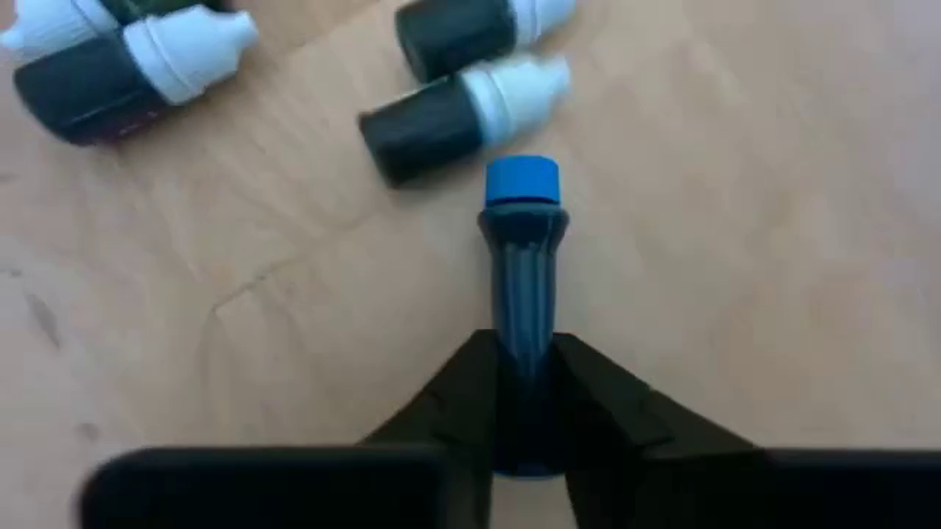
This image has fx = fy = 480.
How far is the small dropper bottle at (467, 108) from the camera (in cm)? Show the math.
Physical size ~ 1.7 cm
Edges: (455, 76), (484, 148)
Apparent size = sqrt((484 - 455)**2 + (148 - 76)**2) = 78 px
Depth = focal length * physical size / apparent size = 480 * 1.7 / 78 = 10.5 cm
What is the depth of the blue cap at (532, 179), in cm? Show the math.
Physical size ~ 1.5 cm
Edges: (487, 181), (559, 178)
Apparent size = sqrt((559 - 487)**2 + (181 - 178)**2) = 72 px
Depth = focal length * physical size / apparent size = 480 * 1.5 / 72 = 10.0 cm
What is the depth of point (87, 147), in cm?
10.9
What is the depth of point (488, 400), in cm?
7.3
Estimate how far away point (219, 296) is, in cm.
10.7
